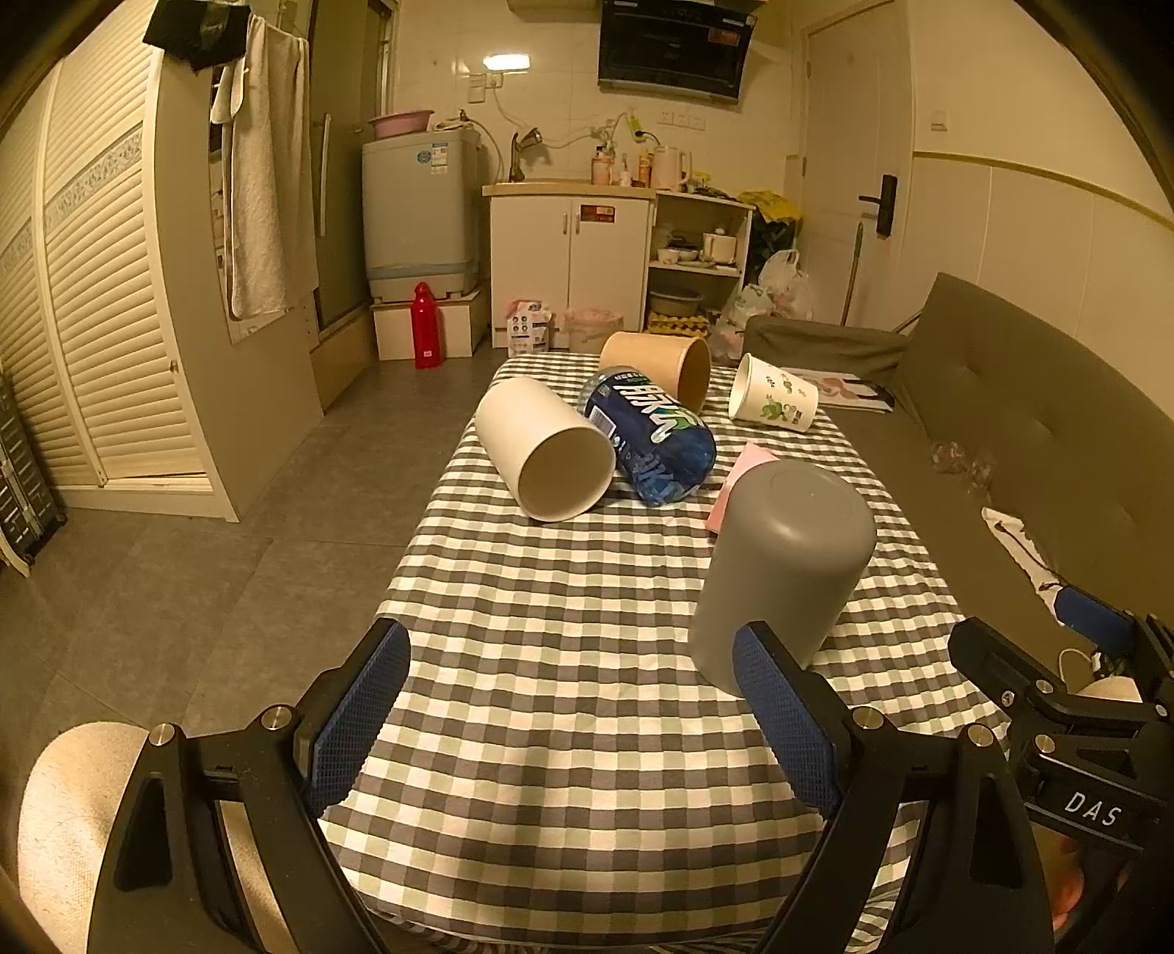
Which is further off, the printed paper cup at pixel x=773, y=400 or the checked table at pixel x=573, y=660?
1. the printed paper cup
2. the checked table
1. the printed paper cup
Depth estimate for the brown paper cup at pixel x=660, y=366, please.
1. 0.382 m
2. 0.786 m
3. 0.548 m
1. 0.382 m
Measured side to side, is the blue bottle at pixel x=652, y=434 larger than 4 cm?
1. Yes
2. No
1. Yes
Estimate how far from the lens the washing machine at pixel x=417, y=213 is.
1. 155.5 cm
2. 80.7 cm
1. 155.5 cm
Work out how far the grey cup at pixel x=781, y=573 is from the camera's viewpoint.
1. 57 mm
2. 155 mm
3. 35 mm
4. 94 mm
2. 155 mm
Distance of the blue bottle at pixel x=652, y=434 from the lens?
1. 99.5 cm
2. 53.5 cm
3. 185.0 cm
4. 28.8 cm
4. 28.8 cm
